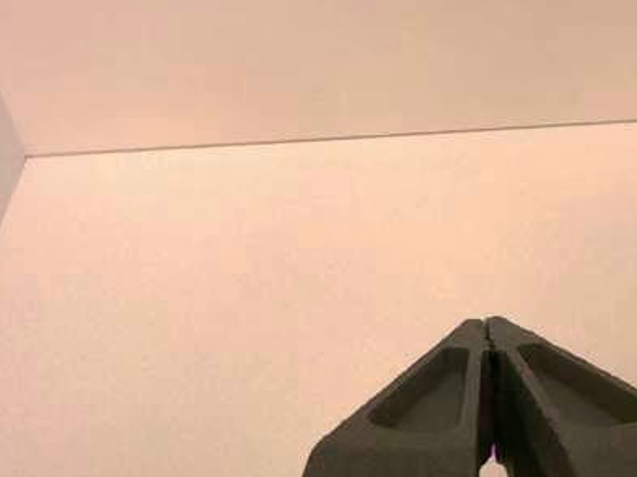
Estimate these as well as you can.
farther item, the spot at x=79, y=137 vs the spot at x=8, y=463 = spot at x=79, y=137
the spot at x=51, y=277 observed depth (cm) = 60
the spot at x=395, y=233 distance from viewpoint (cm) = 60
the spot at x=580, y=144 distance from lens (cm) = 65
range to the spot at x=82, y=204 (cm) = 66
